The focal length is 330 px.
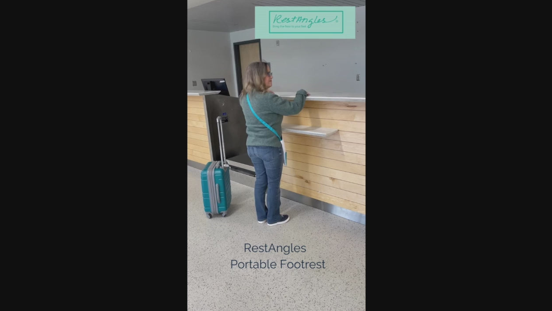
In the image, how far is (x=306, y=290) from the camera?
5.87 feet

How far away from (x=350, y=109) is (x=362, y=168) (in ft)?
1.43

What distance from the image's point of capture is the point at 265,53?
674 centimetres

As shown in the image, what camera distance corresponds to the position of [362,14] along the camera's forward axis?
4.53 metres

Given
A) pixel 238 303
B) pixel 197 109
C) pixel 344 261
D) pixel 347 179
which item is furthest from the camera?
pixel 197 109

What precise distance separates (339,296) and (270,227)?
3.10 ft

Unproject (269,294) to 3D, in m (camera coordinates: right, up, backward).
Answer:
(-0.04, -0.75, -1.78)

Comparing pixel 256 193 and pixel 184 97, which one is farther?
pixel 256 193

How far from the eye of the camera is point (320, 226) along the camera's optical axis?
2.56 metres

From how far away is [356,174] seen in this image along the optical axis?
243cm

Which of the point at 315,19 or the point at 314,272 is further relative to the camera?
the point at 314,272

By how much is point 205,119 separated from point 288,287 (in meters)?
2.33

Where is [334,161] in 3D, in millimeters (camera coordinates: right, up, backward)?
(456, -50, -2570)

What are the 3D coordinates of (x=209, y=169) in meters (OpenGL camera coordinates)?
(-0.55, -0.12, -2.74)

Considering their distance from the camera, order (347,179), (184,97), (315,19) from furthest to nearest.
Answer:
(347,179), (315,19), (184,97)

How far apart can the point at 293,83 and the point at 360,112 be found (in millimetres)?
4429

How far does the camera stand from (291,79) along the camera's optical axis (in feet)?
21.5

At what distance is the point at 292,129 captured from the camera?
2.55m

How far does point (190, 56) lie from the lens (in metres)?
7.45

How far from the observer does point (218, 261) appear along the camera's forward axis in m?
2.10

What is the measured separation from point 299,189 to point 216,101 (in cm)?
139

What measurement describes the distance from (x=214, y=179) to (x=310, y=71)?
404 cm

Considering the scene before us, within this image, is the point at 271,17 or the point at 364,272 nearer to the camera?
the point at 271,17
